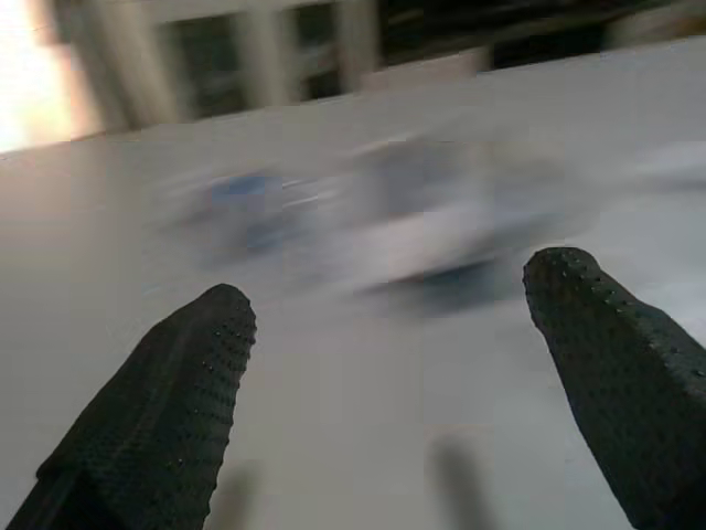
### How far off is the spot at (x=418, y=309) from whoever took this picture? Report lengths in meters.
0.254

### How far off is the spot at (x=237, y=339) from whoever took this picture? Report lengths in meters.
0.094

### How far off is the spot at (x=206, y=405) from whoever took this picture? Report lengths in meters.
0.074

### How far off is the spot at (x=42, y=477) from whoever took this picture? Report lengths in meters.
0.056

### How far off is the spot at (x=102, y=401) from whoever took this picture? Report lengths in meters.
0.063

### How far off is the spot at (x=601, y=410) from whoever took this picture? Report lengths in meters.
0.075

